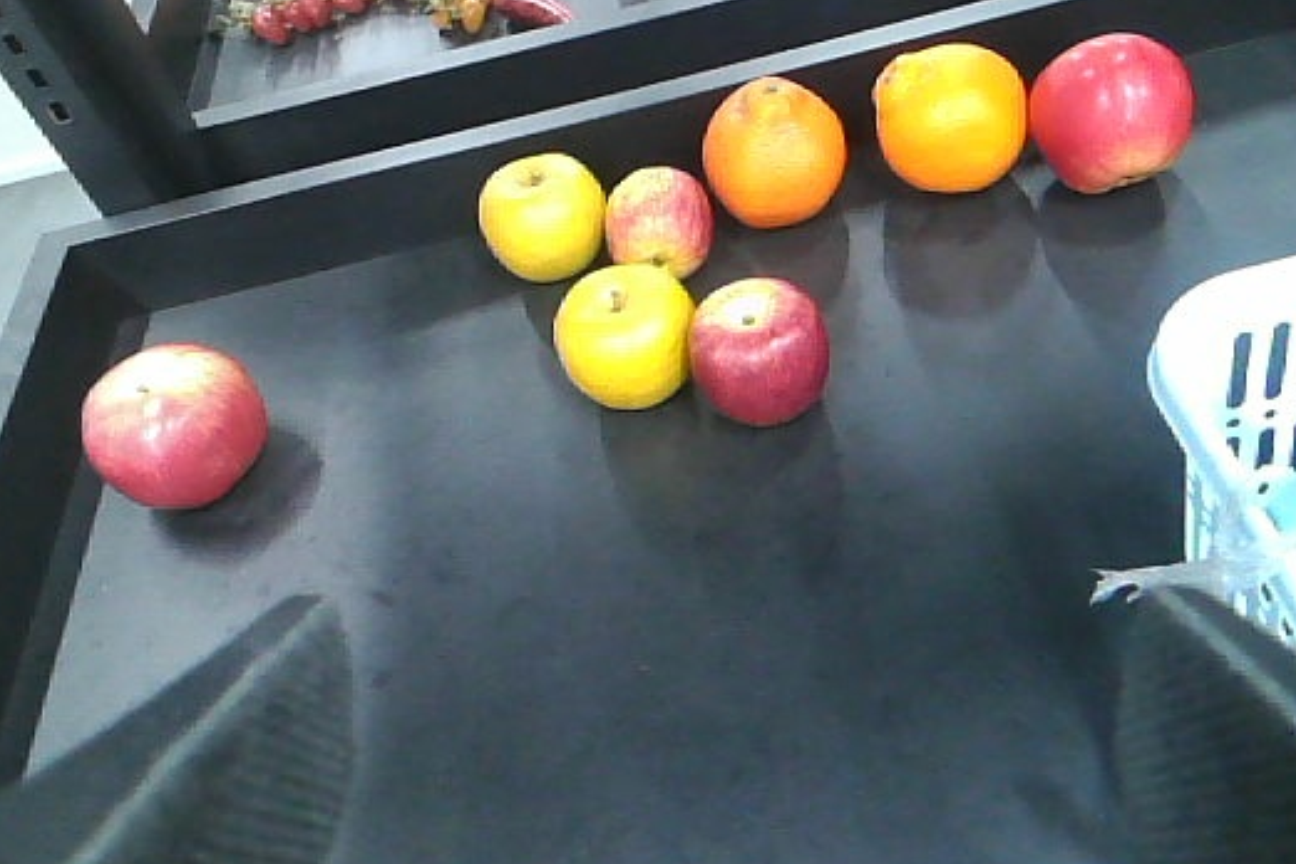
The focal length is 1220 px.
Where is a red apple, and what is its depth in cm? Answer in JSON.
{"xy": [177, 415], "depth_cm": 66.3}
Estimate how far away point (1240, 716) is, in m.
0.097
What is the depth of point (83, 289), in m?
0.804
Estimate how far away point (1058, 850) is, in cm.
49.9
